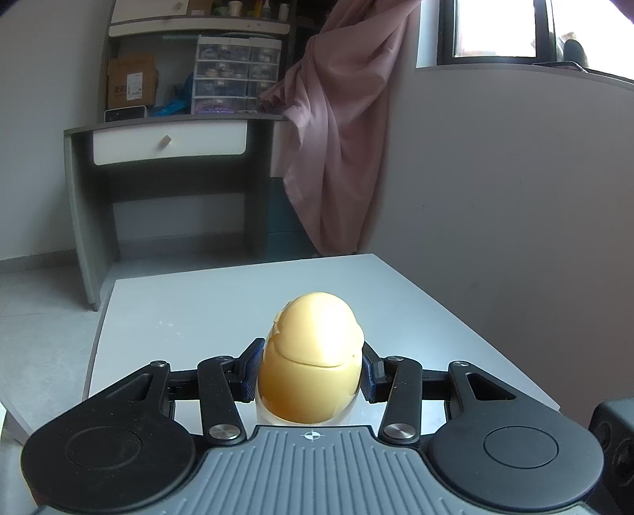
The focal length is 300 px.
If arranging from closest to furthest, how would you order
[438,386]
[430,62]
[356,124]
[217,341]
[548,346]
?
[438,386] → [217,341] → [548,346] → [430,62] → [356,124]

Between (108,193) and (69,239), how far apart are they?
52.8cm

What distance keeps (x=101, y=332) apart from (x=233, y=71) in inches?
66.60

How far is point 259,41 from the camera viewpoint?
1.355m

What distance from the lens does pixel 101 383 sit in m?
0.287

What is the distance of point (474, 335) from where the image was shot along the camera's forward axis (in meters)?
0.447

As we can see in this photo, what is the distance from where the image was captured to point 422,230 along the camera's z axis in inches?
48.64

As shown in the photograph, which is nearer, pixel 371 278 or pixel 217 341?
pixel 217 341

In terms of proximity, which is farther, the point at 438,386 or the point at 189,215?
the point at 189,215

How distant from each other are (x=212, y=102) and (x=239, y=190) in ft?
2.478

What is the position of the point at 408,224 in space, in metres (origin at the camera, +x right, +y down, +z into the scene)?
(0.429, -0.232, 1.308)

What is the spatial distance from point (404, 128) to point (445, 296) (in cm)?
80.1

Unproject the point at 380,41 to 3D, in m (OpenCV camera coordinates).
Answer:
(0.312, -1.136, 1.064)

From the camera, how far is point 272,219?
1532mm

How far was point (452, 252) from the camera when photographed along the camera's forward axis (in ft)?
3.581

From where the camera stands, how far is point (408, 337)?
43.7 cm

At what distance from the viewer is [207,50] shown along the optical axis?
4.234 ft

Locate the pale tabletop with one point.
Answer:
(416, 301)
